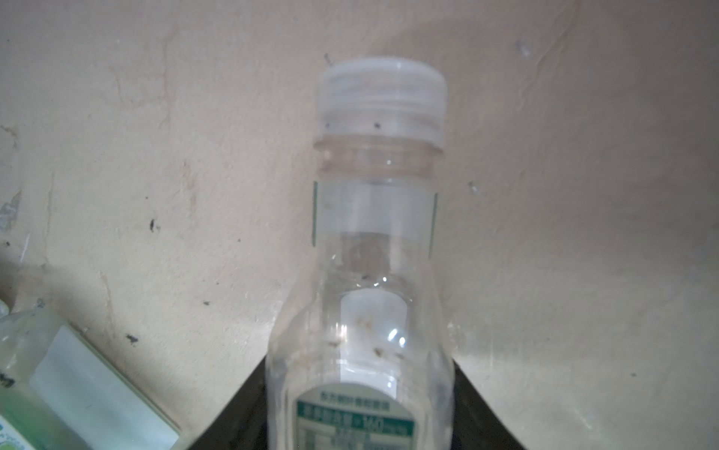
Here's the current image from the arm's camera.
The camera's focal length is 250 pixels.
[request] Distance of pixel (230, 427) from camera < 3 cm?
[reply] No
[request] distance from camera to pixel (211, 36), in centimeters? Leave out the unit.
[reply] 11.6
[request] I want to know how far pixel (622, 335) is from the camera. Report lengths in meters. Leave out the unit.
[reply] 0.107
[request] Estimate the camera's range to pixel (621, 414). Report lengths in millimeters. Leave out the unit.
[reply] 110
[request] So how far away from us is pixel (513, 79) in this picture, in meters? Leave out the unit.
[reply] 0.101
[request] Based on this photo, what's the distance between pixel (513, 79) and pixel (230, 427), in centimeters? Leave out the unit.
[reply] 14.3
